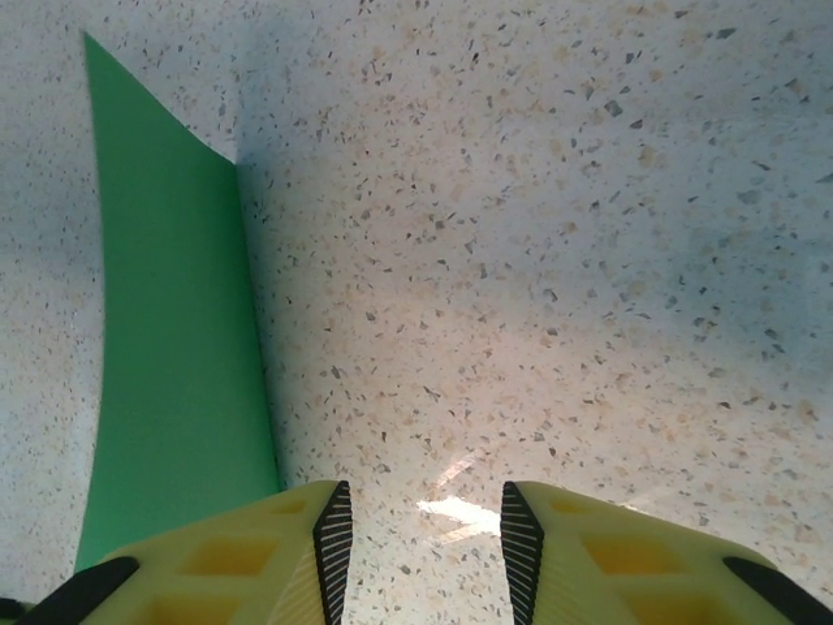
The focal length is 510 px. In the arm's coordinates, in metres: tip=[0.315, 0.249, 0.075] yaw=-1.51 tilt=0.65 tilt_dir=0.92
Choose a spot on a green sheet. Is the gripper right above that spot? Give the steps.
Green sheet: pixel (177, 192)
Going straight down, the gripper lands at: (537, 422)
Offset right in the picture ≈ -0.110 m
Offset up in the picture ≈ 0.074 m
Picture right, in the arm's axes = (cos(yaw), sin(yaw)) = (cos(-1.51), sin(-1.51)) = (0.061, -0.998)
Picture up, in the arm's axes = (-sin(yaw), cos(yaw)) = (0.998, 0.061)
Move = offset right * picture right + offset up * picture up = -0.110 * (0.061, -0.998) + 0.074 * (0.998, 0.061) = (0.067, 0.114) m
Goal = tip + move = (0.315, 0.249) + (0.067, 0.114) = (0.382, 0.363) m
Length of the move = sqrt(0.067^2 + 0.114^2) = 0.132 m
Lined up (within 0.02 m)? 0.132 >= 0.02, so no
